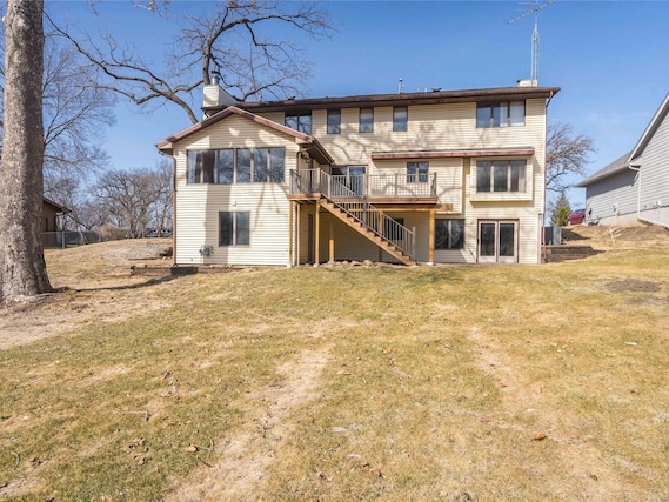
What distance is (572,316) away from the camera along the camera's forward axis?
7.43m

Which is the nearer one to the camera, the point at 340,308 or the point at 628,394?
the point at 628,394

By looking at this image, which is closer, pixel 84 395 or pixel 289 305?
pixel 84 395

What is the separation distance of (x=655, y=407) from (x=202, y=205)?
625 inches

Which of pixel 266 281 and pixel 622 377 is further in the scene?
pixel 266 281

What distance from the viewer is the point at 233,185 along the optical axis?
16037mm

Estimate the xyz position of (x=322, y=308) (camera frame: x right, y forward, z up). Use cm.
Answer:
(-28, 892, -138)

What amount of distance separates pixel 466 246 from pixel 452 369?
43.3ft

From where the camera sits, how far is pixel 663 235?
1842cm

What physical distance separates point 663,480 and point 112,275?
17.3 m

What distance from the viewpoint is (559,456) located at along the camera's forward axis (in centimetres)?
331

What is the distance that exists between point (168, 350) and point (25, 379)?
74.0 inches

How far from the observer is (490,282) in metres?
10.7

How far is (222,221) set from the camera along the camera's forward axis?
1621cm

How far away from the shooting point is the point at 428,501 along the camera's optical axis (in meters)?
2.81

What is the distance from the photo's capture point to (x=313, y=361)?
5.76 meters

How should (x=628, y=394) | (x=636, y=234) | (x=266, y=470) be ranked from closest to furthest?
(x=266, y=470) → (x=628, y=394) → (x=636, y=234)

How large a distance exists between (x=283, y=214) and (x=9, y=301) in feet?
29.7

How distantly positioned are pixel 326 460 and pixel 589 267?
13.2 metres

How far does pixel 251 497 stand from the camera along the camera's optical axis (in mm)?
2905

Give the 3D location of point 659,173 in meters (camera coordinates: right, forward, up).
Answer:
(17.56, 19.71, 4.20)

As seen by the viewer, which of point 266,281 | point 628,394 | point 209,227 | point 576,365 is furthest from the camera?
point 209,227

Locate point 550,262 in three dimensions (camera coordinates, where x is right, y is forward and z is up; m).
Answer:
(9.86, 16.72, -0.53)
